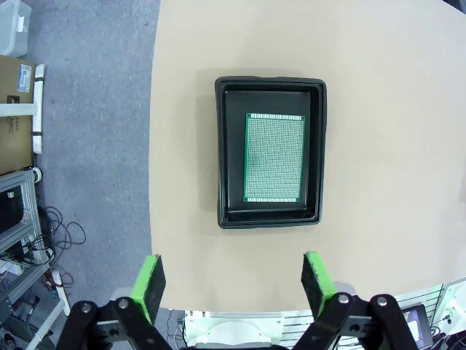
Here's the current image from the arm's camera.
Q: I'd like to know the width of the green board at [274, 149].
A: 7.9 cm
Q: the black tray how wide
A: 13.2 cm
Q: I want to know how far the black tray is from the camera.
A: 32.8 cm
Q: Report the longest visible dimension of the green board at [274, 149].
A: 11.8 cm
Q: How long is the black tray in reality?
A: 18.8 cm
